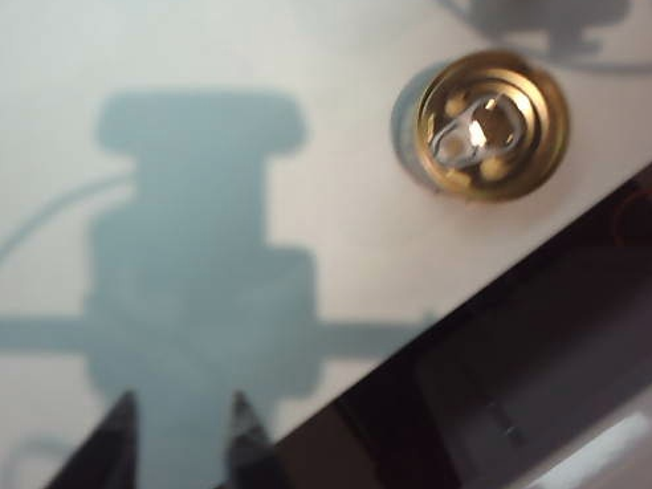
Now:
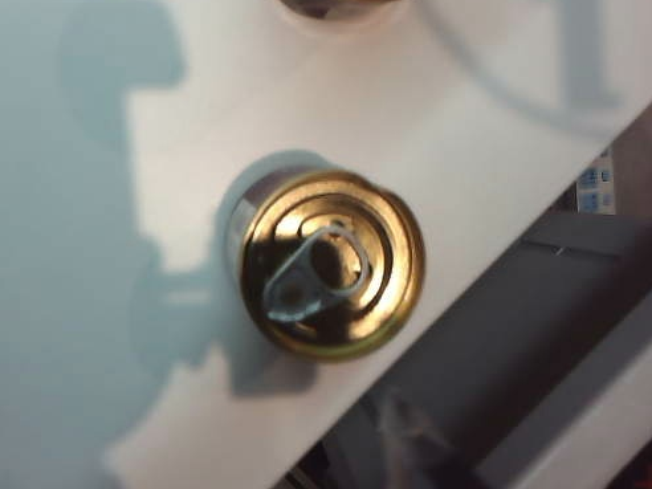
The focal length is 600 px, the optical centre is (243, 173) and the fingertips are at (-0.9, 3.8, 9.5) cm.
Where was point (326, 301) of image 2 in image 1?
[485, 153]
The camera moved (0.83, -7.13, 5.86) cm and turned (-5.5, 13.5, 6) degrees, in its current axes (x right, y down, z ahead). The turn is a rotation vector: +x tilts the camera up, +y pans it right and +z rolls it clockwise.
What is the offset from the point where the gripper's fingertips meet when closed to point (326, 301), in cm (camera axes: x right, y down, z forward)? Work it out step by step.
Match in image 1: (485, 153)
Lens distortion: small
Corrected for the turn = (485, 153) rotated by (5.5, -13.5, -6) degrees = (328, 81)
Parallax in y = 81 - 301 = -220 px
Pixels from centre = 81 - 173 = -92 px
Depth = (focal length * move down - pixels from centre * move ahead) / parallax = (600 * (-7.13) - (-92) * 5.86) / (-220) = (-4278 - (-539.12)) / (-220) = -3738.88 / (-220) = 17.0 cm
Right of the camera = (x - centre x) * depth / focal length = (326 - 243) * 17.0 / 600 = 2.4 cm
Down from the camera = (y - centre y) * depth / focal length = (301 - 173) * 17.0 / 600 = 3.6 cm
From the fingertips = (right, down, depth) - fingertips = (2.4, 3.6, 17.0) - (-0.9, 3.8, 9.5) = (3.3, -0.2, 7.5) cm
Is that point where the fingertips would close? no
